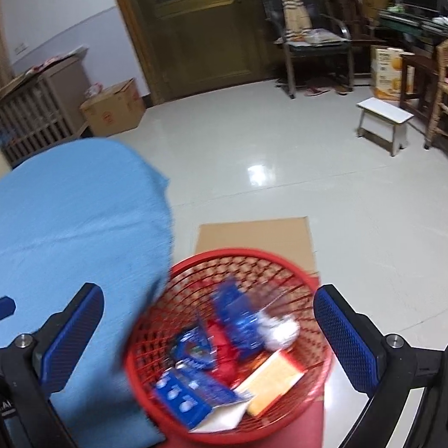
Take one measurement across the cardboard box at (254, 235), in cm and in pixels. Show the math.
Actual size ≈ 23.7 cm
Opposite edges: (199, 226), (313, 245)
Apparent size = √((313 − 199)² + (245 − 226)²) = 116 px
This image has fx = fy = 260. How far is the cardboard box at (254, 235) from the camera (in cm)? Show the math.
Depth = focal length × actual size / apparent size = 260 × 23.7 / 116 = 53.1 cm
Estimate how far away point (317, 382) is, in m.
0.199
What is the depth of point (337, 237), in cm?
94.1
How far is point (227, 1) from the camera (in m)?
1.816
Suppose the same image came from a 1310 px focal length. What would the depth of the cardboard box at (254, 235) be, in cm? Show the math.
Depth = focal length × actual size / apparent size = 1310 × 23.7 / 116 = 267.6 cm
